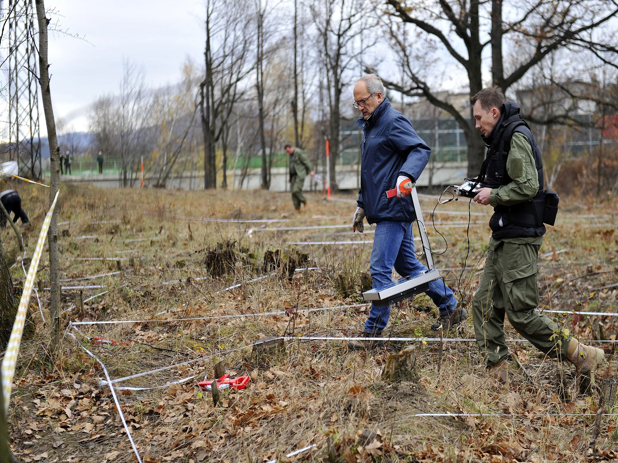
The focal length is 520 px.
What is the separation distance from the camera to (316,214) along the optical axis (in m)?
13.6

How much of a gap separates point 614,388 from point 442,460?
169 cm

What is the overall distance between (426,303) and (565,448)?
2.77m

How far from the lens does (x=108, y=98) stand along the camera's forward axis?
24526 millimetres

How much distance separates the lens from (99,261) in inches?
294

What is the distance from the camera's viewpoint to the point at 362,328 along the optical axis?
16.1 ft

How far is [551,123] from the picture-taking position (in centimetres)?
1887

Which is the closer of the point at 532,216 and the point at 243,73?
the point at 532,216

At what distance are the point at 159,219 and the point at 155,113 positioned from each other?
62.4ft

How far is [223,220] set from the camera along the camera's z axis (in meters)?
10.3

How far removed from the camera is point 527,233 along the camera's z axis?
140 inches

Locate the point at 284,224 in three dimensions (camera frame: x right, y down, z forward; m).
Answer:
(-0.53, -0.14, 11.31)

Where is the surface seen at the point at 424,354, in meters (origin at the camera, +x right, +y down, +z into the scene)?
(0.96, 1.03, 4.35)

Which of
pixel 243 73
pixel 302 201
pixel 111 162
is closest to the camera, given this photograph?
pixel 302 201

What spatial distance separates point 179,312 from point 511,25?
14.6m

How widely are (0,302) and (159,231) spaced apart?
5501 millimetres

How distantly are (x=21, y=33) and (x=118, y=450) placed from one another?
4.12 meters

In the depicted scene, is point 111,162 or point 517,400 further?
point 111,162

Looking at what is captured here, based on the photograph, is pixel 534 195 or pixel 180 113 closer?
pixel 534 195

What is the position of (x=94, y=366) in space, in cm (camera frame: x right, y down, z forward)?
(-168, 106, 409)

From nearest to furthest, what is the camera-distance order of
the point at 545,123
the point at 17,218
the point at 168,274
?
the point at 168,274 → the point at 17,218 → the point at 545,123

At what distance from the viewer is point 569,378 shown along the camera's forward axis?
4.07 meters

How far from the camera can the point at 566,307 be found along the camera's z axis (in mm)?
6044
